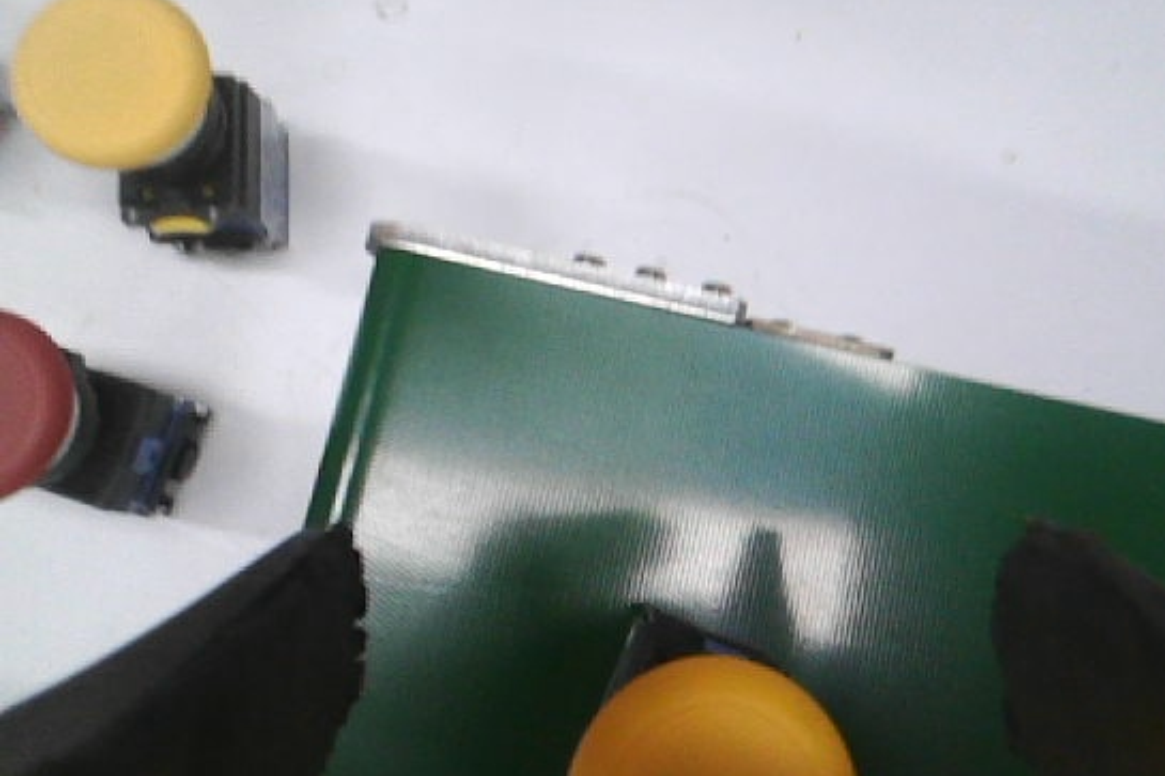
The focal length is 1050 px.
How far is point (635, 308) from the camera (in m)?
0.217
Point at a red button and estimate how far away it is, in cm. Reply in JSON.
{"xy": [35, 373], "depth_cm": 20.0}
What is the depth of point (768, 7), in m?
0.307
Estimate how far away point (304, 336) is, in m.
0.279
